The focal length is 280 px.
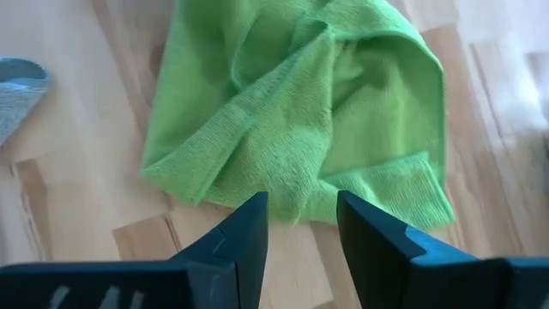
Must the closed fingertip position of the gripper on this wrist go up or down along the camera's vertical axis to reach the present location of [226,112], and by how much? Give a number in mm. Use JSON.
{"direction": "up", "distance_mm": 45}

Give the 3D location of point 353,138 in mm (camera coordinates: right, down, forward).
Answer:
(58, -13, 215)

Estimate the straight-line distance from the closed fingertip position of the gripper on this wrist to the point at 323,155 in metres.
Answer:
0.08

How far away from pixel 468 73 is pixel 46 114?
0.32 meters

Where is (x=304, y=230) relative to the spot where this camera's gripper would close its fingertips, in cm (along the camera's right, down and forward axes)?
(0.9, 3.7, 9.8)

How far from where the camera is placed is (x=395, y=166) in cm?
21.8

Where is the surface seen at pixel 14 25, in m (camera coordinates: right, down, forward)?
(-0.181, -0.089, 0.189)

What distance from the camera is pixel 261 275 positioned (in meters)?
0.09

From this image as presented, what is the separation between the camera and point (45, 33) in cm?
19.1

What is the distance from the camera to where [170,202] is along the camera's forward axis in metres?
0.20

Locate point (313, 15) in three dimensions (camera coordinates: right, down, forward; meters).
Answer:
(0.024, -0.098, 0.194)

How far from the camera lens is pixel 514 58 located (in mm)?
237

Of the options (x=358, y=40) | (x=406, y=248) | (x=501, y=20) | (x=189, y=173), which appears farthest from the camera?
(x=501, y=20)

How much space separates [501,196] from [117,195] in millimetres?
299

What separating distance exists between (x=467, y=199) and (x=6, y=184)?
13.31 inches

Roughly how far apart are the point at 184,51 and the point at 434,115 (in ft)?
0.65

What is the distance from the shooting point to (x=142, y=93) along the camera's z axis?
0.647ft

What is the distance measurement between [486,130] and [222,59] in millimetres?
222

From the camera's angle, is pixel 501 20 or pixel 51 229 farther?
pixel 501 20

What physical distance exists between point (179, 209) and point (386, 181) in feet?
0.51

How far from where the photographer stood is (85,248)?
187 mm

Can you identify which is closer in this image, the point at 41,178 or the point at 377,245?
the point at 377,245

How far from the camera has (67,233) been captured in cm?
18.6

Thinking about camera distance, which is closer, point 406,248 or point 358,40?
point 406,248

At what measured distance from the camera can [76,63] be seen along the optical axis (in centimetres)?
19.2

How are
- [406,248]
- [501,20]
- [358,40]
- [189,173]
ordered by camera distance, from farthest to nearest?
[501,20] > [358,40] > [189,173] > [406,248]

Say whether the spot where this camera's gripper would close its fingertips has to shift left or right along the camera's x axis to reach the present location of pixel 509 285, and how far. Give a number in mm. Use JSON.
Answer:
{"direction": "right", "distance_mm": 19}
